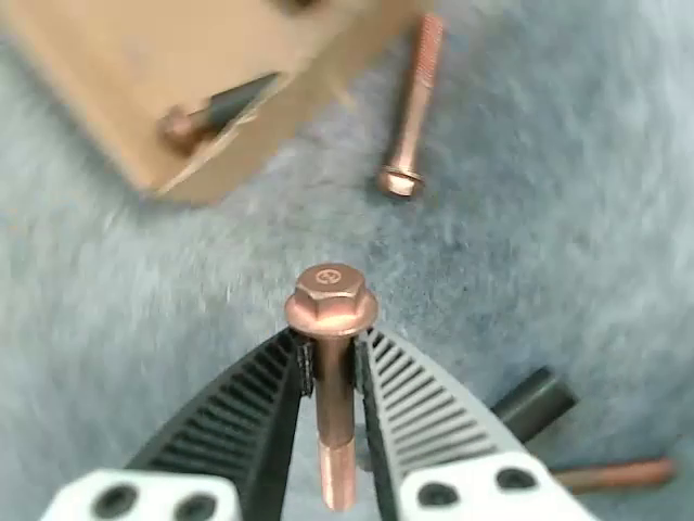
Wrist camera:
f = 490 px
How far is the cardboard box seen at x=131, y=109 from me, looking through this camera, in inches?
9.1 inches from the camera.
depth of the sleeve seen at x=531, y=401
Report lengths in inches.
7.3 inches, roughly.
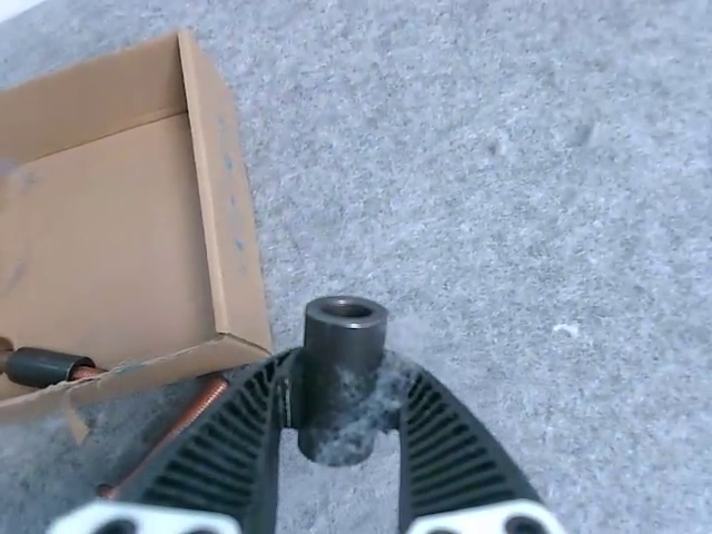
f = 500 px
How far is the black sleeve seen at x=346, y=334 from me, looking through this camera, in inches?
4.1 inches from the camera.
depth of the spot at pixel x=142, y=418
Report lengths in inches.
9.2 inches, roughly.
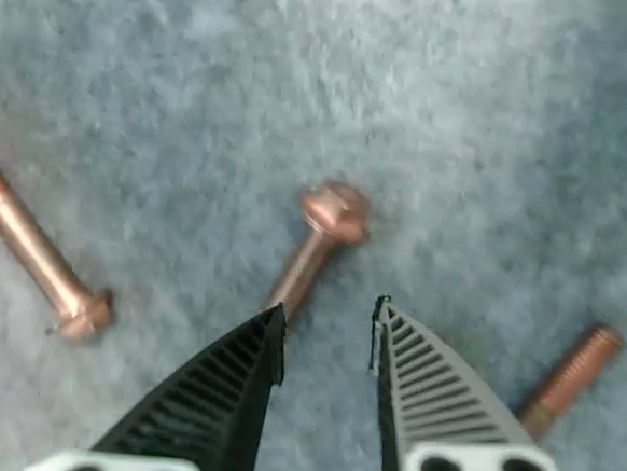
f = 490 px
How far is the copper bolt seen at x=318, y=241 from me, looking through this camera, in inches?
5.5 inches from the camera.
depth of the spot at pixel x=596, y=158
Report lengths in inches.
5.1 inches, roughly.
